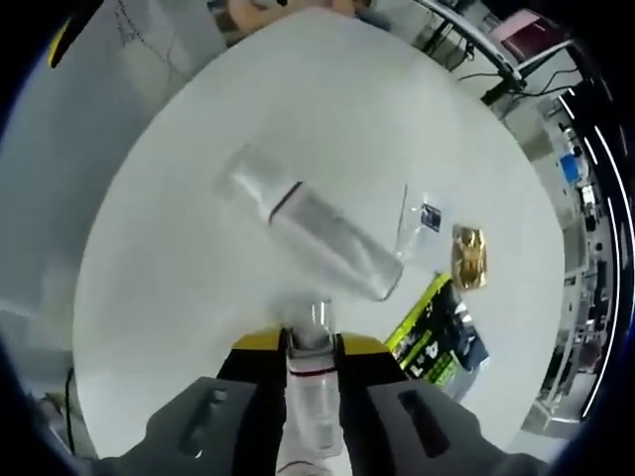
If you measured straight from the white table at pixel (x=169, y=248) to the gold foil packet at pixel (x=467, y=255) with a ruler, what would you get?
About 25.8 cm, straight-line.

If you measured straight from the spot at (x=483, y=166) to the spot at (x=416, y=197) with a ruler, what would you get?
About 17.5 cm, straight-line.

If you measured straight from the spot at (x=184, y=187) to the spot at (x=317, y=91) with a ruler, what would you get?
About 14.7 cm, straight-line.

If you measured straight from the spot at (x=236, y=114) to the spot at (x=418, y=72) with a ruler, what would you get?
About 29.3 cm, straight-line.

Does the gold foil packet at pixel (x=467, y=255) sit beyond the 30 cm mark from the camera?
nope

